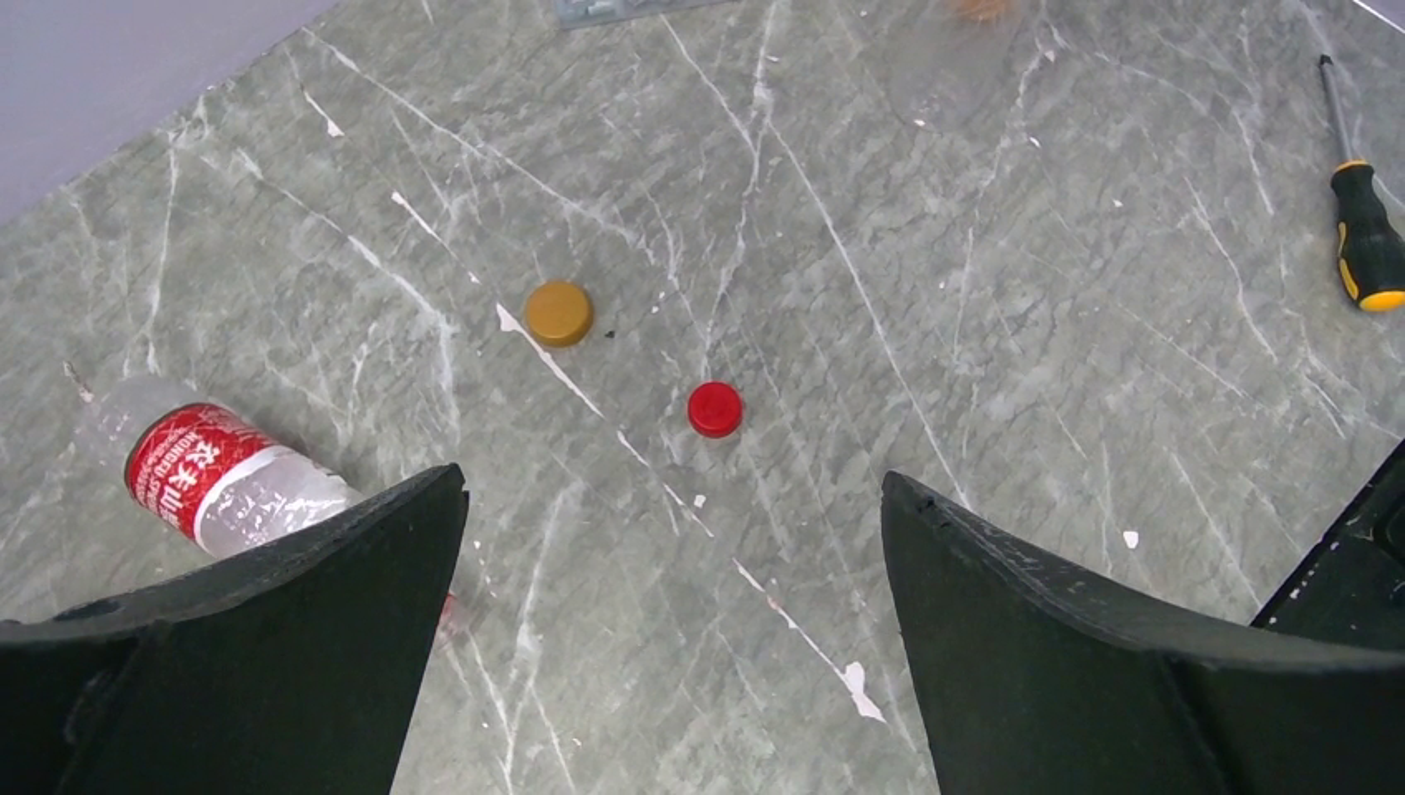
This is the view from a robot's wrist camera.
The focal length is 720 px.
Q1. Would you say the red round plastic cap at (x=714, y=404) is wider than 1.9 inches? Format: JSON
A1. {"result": false}

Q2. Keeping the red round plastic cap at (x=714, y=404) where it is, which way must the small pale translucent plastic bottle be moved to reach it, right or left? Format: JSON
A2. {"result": "right"}

